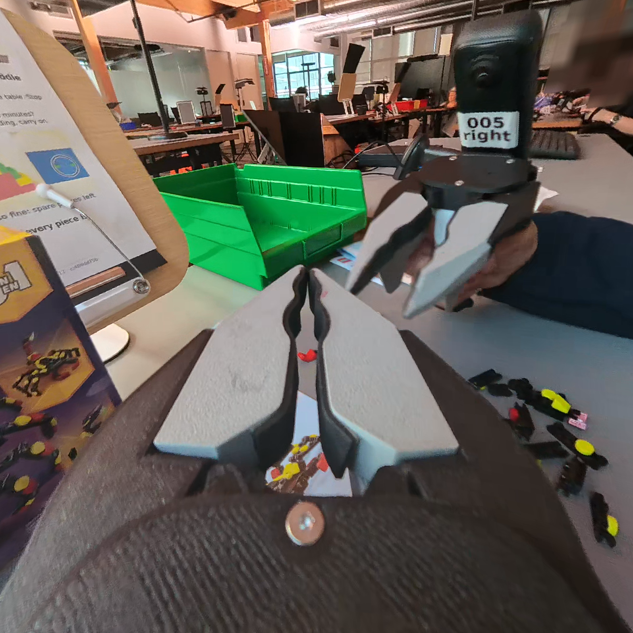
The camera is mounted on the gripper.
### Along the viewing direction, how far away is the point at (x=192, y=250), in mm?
Depth: 419 mm.

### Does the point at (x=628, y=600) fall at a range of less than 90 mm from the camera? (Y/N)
N

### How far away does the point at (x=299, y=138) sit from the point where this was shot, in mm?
About 804 mm from the camera.

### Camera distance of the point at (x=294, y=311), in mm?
Roughly 106 mm from the viewpoint.

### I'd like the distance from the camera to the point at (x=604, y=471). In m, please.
Close to 0.182 m.

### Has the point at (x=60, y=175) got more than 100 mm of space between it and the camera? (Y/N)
Y

